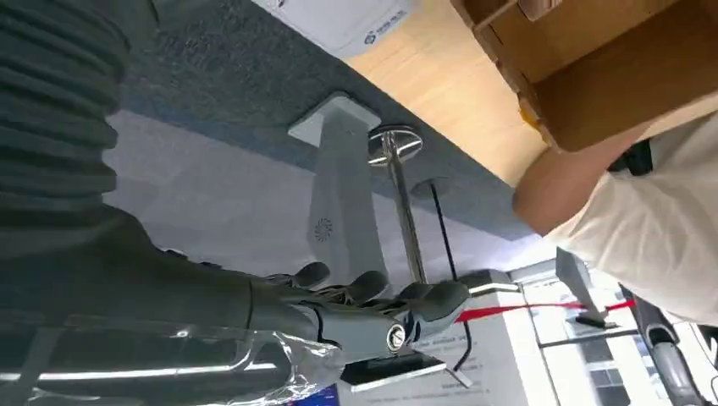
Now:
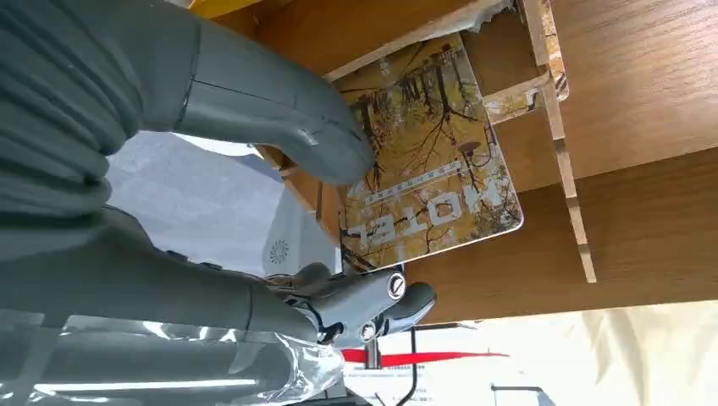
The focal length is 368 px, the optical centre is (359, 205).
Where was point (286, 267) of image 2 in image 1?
[334, 242]
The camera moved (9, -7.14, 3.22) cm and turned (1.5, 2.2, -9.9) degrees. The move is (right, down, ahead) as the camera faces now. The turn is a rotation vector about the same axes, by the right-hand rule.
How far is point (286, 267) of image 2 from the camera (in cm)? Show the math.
Same point in image 1: (334, 242)
Lens distortion: small
With the camera's turn undone = (334, 242) rotated by (-1.5, -2.2, 9.9) degrees = (313, 246)
Shift in x = 313 - 286 = 27 px
Pixels from centre = 313 - 359 = -46 px
Depth = (focal length * move right - pixels from centre * move ahead) / shift = (368 * 9 - (-46) * 3.22) / 27 = (3312 - (-148.12)) / 27 = 3460.12 / 27 = 128.2 cm
